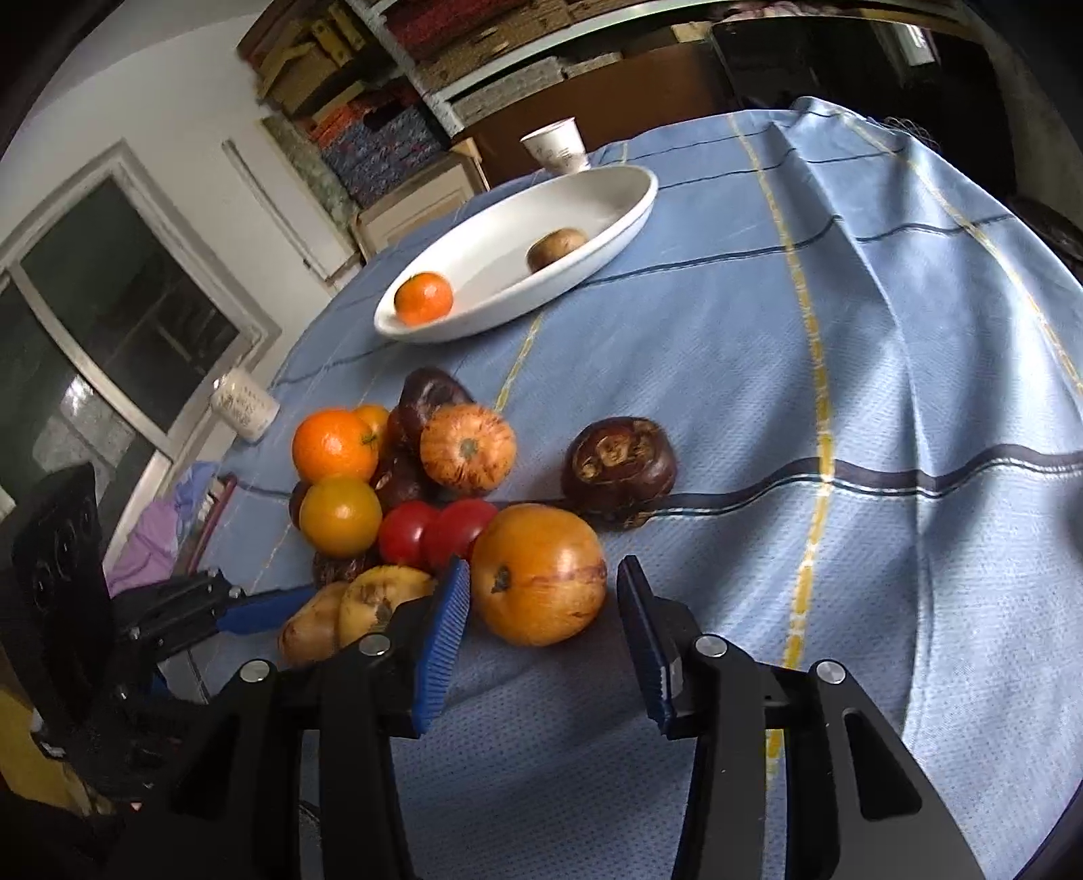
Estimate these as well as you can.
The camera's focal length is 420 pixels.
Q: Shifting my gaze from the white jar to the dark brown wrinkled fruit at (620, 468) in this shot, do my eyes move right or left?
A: Right.
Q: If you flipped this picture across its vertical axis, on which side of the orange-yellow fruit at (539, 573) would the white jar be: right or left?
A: Right.
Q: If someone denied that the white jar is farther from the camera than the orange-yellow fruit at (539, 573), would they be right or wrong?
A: Wrong.
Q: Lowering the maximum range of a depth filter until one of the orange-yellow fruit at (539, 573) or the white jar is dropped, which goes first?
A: The white jar.
